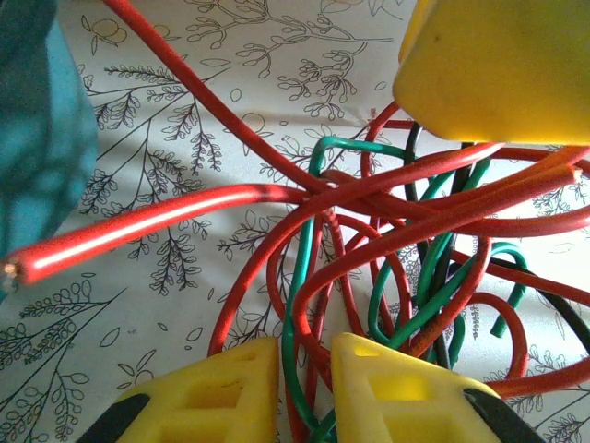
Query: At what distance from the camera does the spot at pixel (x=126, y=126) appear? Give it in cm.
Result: 12.6
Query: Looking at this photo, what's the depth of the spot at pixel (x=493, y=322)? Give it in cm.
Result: 12.4
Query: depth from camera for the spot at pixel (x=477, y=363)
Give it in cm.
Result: 11.9
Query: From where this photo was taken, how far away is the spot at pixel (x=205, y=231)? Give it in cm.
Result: 11.8
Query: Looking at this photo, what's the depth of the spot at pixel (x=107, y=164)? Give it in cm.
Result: 12.0
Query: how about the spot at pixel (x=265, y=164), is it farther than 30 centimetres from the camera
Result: no
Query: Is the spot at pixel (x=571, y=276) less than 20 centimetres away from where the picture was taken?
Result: yes
